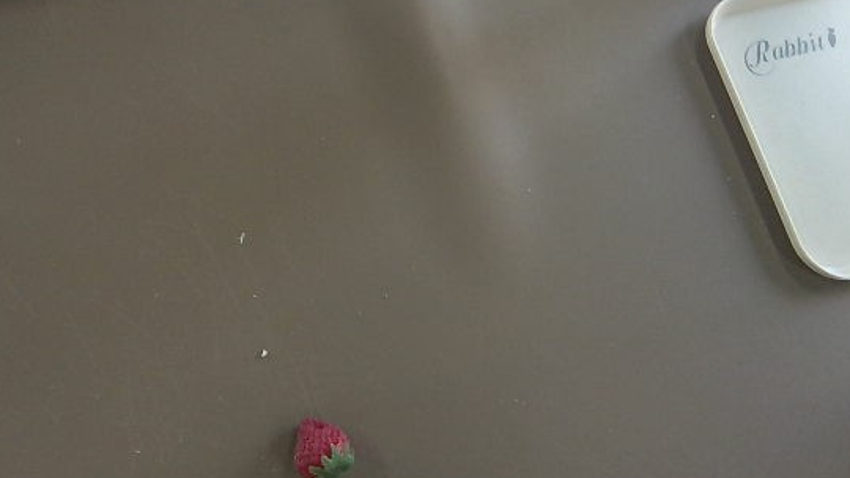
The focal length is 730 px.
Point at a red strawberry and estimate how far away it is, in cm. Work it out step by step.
Position in the image: (325, 455)
Endpoints: (296, 451), (351, 451)
Apparent span = 351 - 296 = 55 px
Real span ≈ 3.0 cm
Distance = focal length × real span / apparent span = 730 × 3.0 / 55 = 39.8 cm
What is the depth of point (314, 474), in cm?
39.8
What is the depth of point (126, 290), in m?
0.437
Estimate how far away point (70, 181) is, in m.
0.451
